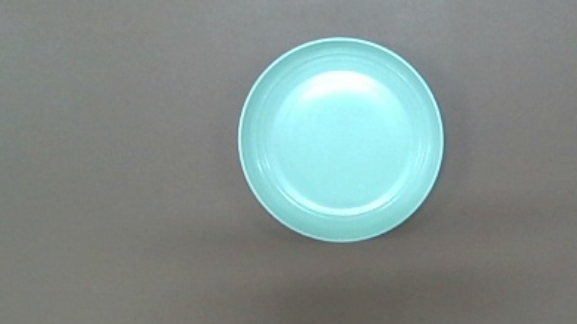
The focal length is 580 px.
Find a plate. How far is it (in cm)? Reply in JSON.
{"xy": [339, 123], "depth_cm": 57.3}
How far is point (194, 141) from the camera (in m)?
0.583
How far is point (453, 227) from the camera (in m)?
0.586
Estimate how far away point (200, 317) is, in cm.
60.4
